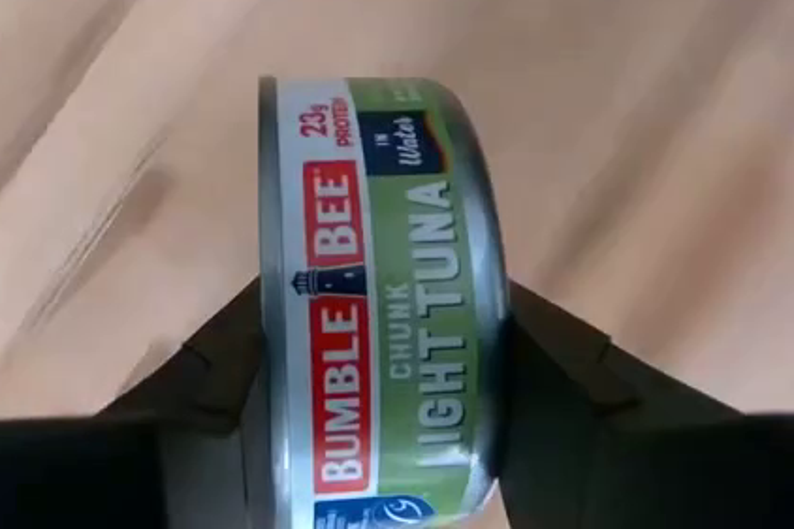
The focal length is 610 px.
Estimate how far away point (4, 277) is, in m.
0.256
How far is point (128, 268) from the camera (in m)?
0.262
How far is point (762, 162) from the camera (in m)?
0.295
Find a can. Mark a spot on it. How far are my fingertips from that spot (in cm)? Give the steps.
Where the fingertips would meet: at (389, 296), depth ≈ 10.9 cm
Can: at (382, 272), depth ≈ 8.0 cm
Ahead = object depth − fingertip depth = 8.0 − 10.9 = -2.9 cm
Right of the fingertips ≈ -0.4 cm
Down from the fingertips ≈ -0.8 cm
Total distance = √(ahead² + right² + down²) = √((-2.9)² + (-0.4)² + (-0.8)²) = 3.0 cm
